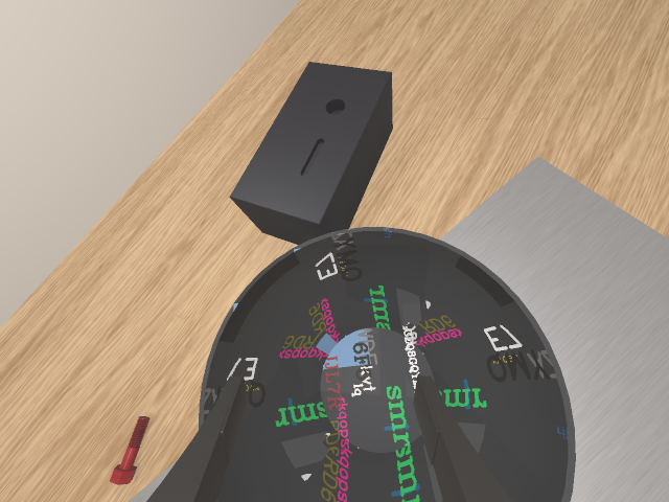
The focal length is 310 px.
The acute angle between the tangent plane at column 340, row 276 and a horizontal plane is 61 degrees.
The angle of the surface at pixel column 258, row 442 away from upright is 28 degrees.
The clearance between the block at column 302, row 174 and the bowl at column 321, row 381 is 2 cm.
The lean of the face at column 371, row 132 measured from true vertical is 0 degrees.
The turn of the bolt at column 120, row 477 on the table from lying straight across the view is 78 degrees.
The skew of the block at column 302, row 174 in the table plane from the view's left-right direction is 67 degrees.
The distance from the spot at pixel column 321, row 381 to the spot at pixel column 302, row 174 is 14 cm.
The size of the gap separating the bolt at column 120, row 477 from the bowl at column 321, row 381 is 10 cm.
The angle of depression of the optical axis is 65 degrees.
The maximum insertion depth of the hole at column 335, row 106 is 1 cm.
